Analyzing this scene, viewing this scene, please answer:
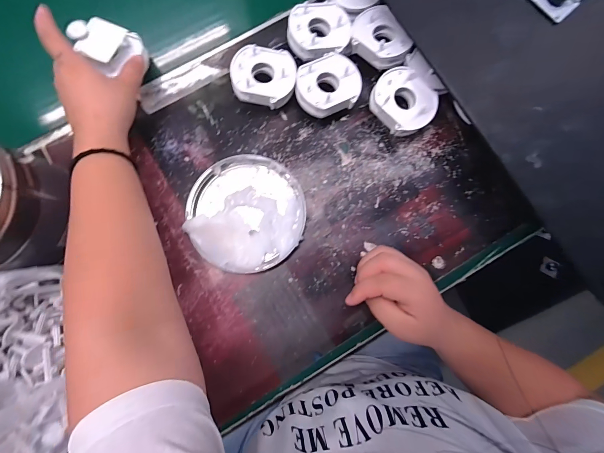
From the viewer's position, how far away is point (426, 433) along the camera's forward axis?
24.9cm

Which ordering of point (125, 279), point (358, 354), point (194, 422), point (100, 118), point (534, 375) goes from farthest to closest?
point (358, 354) > point (534, 375) > point (100, 118) > point (125, 279) > point (194, 422)

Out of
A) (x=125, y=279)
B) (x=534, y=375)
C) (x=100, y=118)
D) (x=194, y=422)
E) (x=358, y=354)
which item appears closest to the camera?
(x=194, y=422)

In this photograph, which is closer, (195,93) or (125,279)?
(125,279)

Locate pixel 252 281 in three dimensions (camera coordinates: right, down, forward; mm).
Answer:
(-54, 60, 333)

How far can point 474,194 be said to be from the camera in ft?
1.15

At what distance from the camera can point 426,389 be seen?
30.1cm

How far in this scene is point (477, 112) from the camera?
12.07 inches

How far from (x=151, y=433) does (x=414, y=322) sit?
0.21 meters

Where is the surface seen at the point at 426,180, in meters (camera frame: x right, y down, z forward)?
(0.145, -0.053, 0.350)

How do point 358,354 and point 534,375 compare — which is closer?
point 534,375

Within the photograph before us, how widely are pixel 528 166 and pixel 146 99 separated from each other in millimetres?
428

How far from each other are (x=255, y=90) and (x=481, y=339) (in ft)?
1.17

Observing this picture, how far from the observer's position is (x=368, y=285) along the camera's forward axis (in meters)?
0.27

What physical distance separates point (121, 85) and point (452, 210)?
1.236 feet

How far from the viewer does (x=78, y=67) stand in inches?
11.45

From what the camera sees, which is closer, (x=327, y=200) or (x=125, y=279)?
(x=125, y=279)

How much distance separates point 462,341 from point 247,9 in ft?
3.03

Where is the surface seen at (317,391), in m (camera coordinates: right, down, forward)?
(0.017, 0.180, 0.326)

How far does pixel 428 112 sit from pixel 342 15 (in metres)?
0.15

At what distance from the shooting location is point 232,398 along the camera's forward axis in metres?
0.31

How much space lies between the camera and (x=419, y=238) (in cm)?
34.0

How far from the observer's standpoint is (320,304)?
329mm
